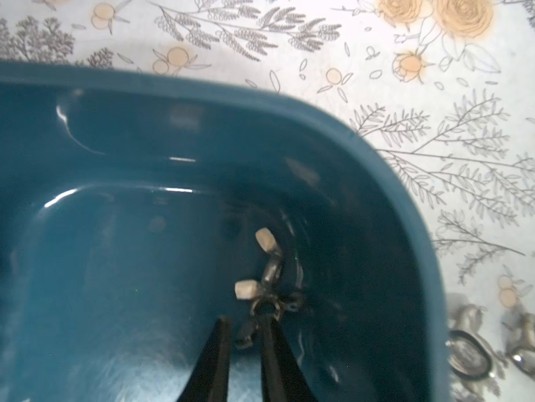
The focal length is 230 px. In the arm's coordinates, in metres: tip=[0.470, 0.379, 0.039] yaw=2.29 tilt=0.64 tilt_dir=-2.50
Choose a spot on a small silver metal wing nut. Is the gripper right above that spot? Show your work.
Small silver metal wing nut: pixel (270, 269)
Going straight down, the gripper lands at: (245, 320)
Gap right in the image ≈ 0.011 m
Gap up in the image ≈ 0.022 m
Image right, in the arm's axes = (cos(yaw), sin(yaw)) = (cos(2.29), sin(2.29)) = (-0.659, 0.752)
Image up, in the arm's axes = (-sin(yaw), cos(yaw)) = (-0.752, -0.659)
Move = gap right * image right + gap up * image up = 0.011 * (-0.659, 0.752) + 0.022 * (-0.752, -0.659) = (-0.024, -0.006) m
Goal = tip + move = (0.470, 0.379) + (-0.024, -0.006) = (0.446, 0.373) m
Length of the move = sqrt((-0.024)^2 + (-0.006)^2) = 0.025 m
Lined up (within 0.02 m)? 0.025 >= 0.02, so no
